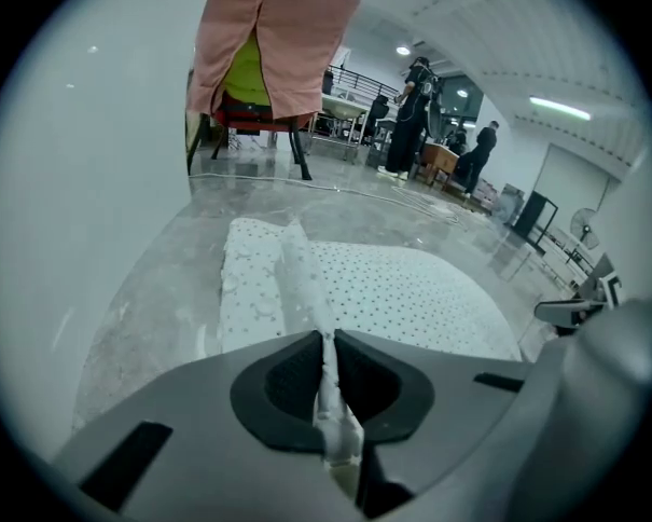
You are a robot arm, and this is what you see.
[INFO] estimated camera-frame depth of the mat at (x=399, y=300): 0.23 meters.
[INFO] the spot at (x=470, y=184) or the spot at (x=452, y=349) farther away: The spot at (x=470, y=184).
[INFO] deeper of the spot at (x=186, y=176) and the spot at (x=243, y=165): The spot at (x=243, y=165).
